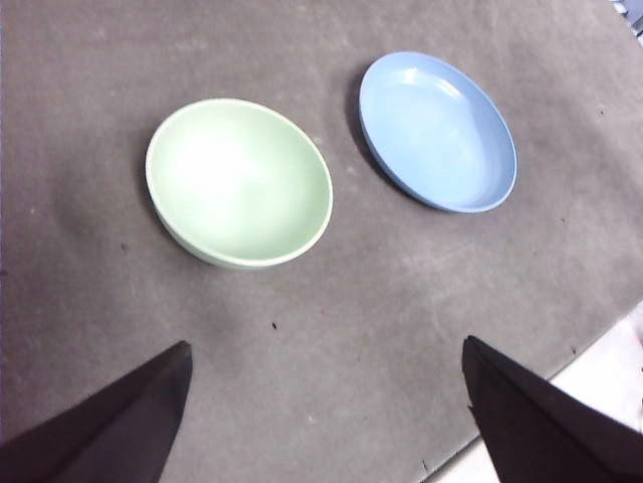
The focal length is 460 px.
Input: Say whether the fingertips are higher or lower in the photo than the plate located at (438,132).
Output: In the photo, the fingertips appear lower than the plate located at (438,132).
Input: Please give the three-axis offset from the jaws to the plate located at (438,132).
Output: The move is 12.4 centimeters right, 0.6 centimeters up and 42.8 centimeters forward.
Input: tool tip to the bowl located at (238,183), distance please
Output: Approximately 28.0 centimeters.
